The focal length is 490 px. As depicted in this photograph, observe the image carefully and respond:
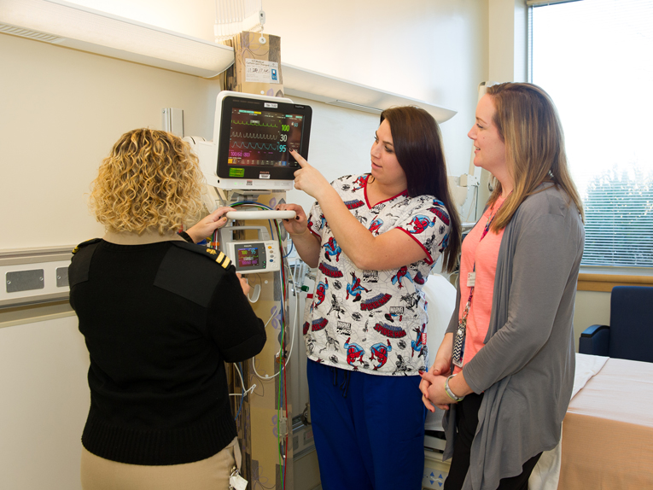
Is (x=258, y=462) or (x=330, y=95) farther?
(x=330, y=95)

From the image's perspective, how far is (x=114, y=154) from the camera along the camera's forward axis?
1069 mm

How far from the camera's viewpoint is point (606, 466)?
1.64 meters

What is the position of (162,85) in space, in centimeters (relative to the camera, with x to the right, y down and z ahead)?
(-60, -58, 180)

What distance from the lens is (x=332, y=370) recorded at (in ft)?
5.11

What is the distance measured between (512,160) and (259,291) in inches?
34.3

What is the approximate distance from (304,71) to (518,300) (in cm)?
140

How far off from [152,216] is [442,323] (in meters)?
1.56

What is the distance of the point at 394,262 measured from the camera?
1.43 metres

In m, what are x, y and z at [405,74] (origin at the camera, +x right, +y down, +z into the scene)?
(0.50, -1.09, 3.18)

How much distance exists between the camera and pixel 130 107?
1718mm

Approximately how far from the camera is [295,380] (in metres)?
2.29

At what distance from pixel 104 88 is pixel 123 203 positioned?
32.5 inches

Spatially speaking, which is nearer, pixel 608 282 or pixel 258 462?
pixel 258 462

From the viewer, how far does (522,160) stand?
1138mm

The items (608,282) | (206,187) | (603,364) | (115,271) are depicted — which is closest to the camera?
(115,271)

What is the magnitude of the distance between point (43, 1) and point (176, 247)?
2.55 feet

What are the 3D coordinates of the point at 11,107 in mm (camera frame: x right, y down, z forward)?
(-922, -401, 1447)

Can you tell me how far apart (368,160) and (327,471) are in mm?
1817

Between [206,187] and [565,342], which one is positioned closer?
[565,342]

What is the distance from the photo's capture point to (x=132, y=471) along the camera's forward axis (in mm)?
1068

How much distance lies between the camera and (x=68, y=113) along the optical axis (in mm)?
1572

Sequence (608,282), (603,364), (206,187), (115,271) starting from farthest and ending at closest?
(608,282), (603,364), (206,187), (115,271)
